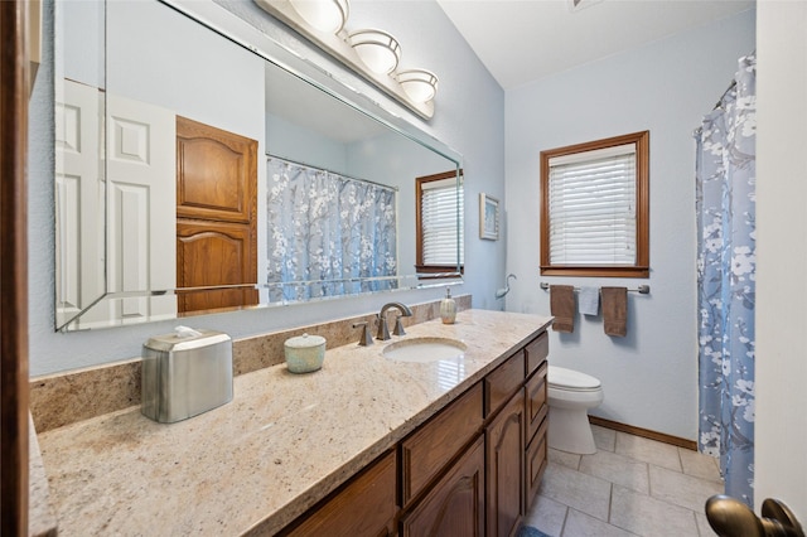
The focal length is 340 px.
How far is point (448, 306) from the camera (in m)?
1.647
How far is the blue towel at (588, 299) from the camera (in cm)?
234.0
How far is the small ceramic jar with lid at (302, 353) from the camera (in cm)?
92.4
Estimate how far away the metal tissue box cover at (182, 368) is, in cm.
67.2
